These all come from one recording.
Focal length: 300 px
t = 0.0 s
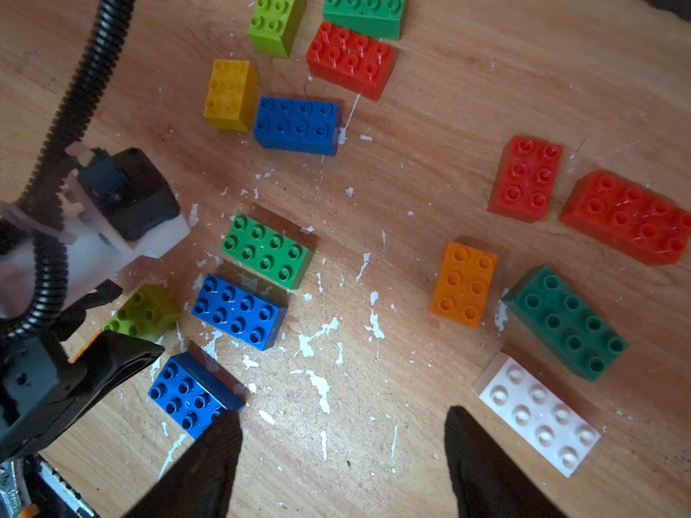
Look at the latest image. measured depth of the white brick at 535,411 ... 18.1cm
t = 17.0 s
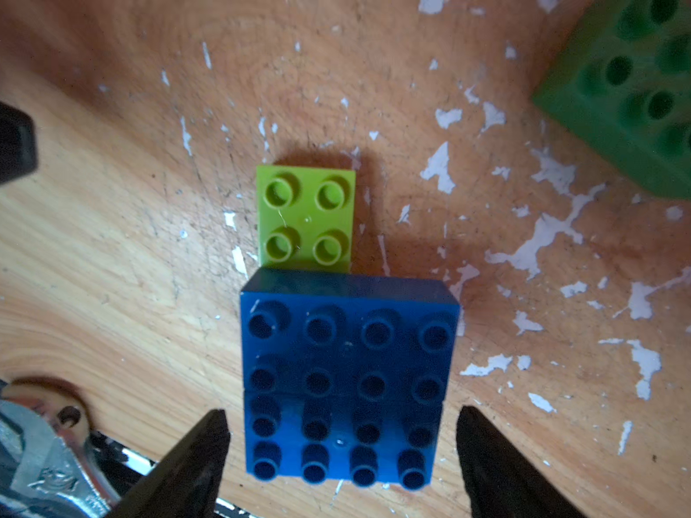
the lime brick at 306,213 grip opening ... 3.2cm
